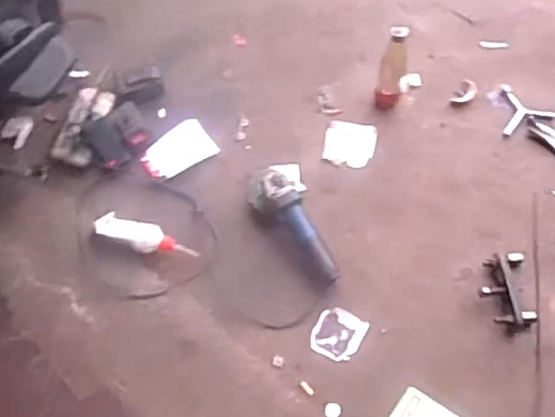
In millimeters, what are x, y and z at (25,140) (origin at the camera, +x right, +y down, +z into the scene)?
(-620, -166, 1688)

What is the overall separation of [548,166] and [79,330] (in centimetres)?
110.1

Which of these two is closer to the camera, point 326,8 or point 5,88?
point 5,88

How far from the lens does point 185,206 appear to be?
157.1 centimetres

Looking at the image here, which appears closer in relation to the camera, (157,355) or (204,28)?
(157,355)

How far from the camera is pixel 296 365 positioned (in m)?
1.390

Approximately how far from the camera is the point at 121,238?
1.493 meters

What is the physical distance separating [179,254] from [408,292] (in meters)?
0.506

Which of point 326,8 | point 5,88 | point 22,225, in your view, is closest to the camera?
point 5,88

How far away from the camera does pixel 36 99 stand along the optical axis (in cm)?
139.4

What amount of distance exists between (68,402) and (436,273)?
813 mm

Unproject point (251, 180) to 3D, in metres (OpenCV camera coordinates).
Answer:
(-0.058, -0.062, 1.512)

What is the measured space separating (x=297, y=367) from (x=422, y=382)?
25.5 cm

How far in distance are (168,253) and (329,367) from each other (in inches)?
16.97

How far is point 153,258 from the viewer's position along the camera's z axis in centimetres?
149.2

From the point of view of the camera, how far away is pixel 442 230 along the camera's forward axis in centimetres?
151.4

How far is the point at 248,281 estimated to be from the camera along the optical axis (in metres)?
1.468

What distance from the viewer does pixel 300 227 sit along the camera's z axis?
145.9 cm

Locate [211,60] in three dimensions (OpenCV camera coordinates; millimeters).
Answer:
(-160, -357, 1679)

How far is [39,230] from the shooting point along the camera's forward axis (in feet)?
5.001

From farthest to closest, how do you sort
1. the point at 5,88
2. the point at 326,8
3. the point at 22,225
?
the point at 326,8
the point at 22,225
the point at 5,88

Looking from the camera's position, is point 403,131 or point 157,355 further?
point 403,131

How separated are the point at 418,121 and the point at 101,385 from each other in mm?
934
